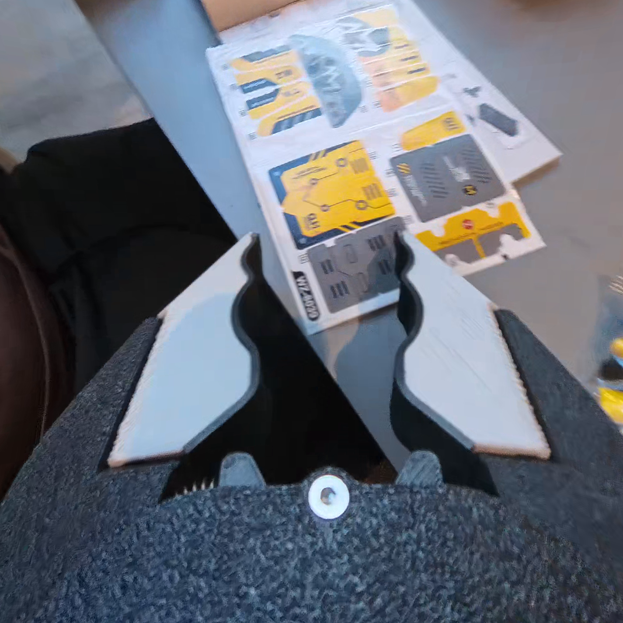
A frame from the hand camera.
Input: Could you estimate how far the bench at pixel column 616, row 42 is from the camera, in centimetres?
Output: Along the camera's viewing axis, the bench at pixel column 616, row 42 is 19.5 cm out.
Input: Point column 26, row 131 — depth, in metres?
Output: Point column 26, row 131 is at a depth of 1.083 m.
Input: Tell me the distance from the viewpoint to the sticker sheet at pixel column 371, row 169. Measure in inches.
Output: The sticker sheet at pixel column 371, row 169 is at a depth of 7.2 in.
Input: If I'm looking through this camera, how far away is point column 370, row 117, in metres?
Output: The estimated depth of point column 370, row 117 from the camera is 0.190 m.
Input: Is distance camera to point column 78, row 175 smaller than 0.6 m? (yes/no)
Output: Yes
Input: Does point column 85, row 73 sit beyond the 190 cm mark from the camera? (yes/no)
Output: No
